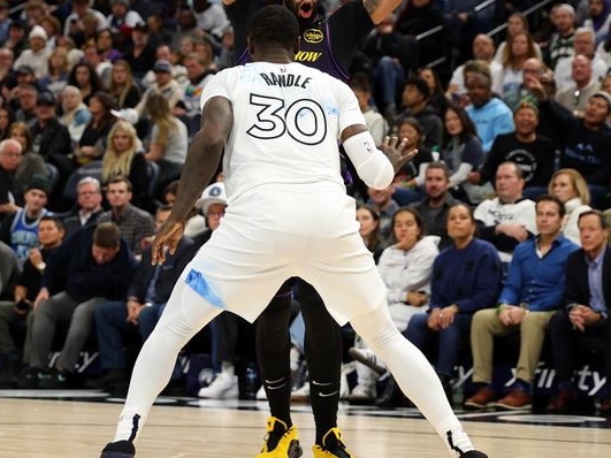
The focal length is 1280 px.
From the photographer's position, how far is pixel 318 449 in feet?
16.1

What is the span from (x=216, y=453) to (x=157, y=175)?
21.9ft

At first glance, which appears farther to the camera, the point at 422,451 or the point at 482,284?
the point at 482,284

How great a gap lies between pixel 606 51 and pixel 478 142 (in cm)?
234

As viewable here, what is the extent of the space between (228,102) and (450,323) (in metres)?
4.85

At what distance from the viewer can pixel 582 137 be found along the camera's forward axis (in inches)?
418

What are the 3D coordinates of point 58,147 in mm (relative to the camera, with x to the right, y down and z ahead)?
(-2576, -845, 13338)

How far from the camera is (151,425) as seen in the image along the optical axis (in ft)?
22.7

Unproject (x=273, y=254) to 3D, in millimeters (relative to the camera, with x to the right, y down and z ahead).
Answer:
(-107, 86, 4244)

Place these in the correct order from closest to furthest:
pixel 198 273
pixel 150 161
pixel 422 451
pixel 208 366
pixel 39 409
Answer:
pixel 198 273, pixel 422 451, pixel 39 409, pixel 208 366, pixel 150 161

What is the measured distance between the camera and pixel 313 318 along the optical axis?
4957mm

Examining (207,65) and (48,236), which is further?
(207,65)

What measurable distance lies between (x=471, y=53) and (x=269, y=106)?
413 inches

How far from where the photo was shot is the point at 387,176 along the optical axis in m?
4.40

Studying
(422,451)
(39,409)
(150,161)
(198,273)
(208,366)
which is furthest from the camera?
(150,161)

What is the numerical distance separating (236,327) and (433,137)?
9.35 feet

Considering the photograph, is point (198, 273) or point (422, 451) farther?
point (422, 451)

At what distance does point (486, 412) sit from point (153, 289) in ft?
10.5

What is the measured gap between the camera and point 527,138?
1067 centimetres

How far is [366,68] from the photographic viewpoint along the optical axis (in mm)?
13294

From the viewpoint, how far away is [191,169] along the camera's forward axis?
4312mm

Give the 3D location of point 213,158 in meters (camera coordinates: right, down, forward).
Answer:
(-0.31, -0.24, 4.31)

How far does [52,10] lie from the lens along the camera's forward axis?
726 inches
